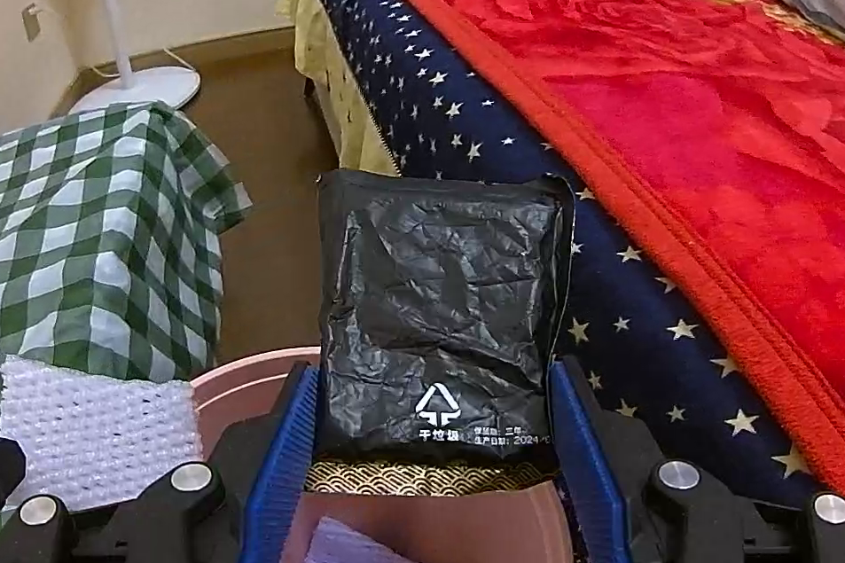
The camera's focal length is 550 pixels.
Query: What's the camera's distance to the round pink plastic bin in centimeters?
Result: ~28.1 centimeters
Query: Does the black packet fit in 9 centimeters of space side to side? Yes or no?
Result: yes
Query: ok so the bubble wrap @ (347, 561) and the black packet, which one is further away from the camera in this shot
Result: the bubble wrap
